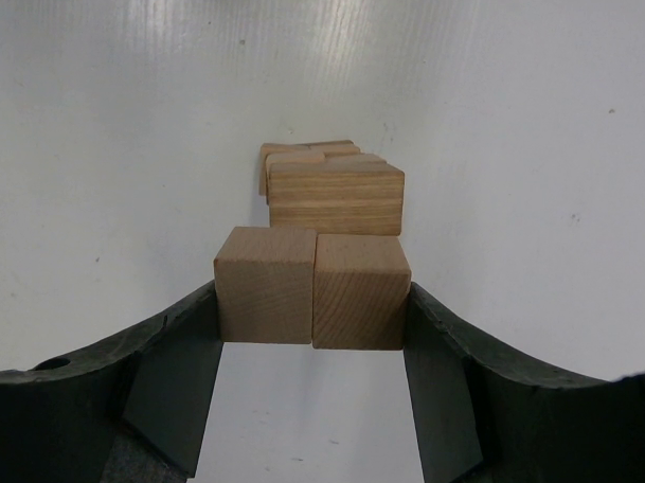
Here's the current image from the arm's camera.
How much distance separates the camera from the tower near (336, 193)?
It's 18.2 cm away.
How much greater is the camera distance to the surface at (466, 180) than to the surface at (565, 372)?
Estimated 23.6 cm.
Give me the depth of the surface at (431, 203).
It's about 31.1 cm away.
